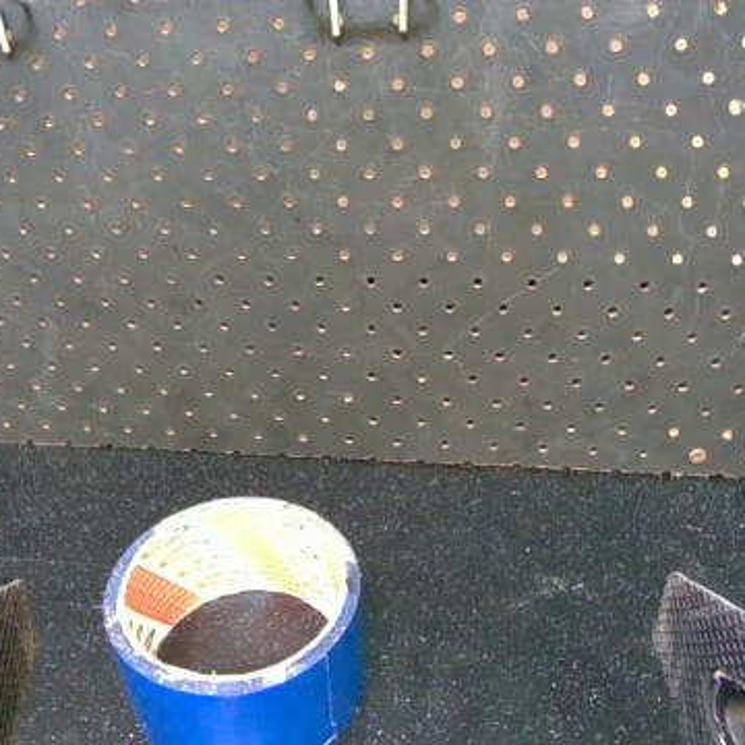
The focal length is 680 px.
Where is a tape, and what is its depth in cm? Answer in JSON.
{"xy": [247, 545], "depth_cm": 28.2}
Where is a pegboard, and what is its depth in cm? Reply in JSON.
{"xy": [545, 234], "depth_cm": 30.8}
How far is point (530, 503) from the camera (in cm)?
33.9
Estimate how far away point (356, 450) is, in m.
0.374
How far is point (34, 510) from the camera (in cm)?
35.3
